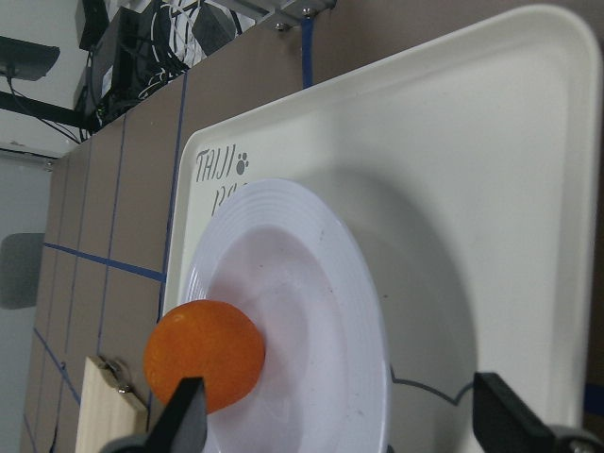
Question: Estimate how far from the lens the surface at (481, 425) is.
A. 14 cm B. 8 cm C. 40 cm D. 24 cm
Answer: A

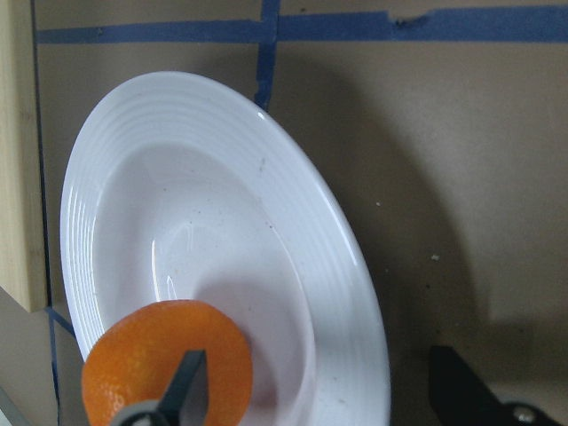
Question: Estimate how far from the lens the surface at (387, 229) is.
A. 23 cm B. 15 cm C. 7 cm D. 10 cm
Answer: B

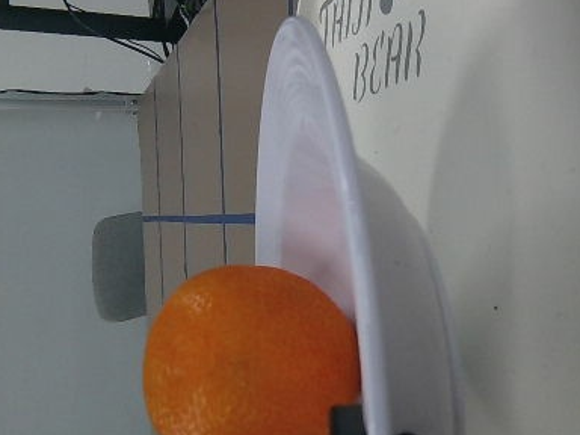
Question: Estimate how far from the lens the surface at (243, 349) is.
A. 22 cm B. 171 cm C. 86 cm D. 43 cm
Answer: A

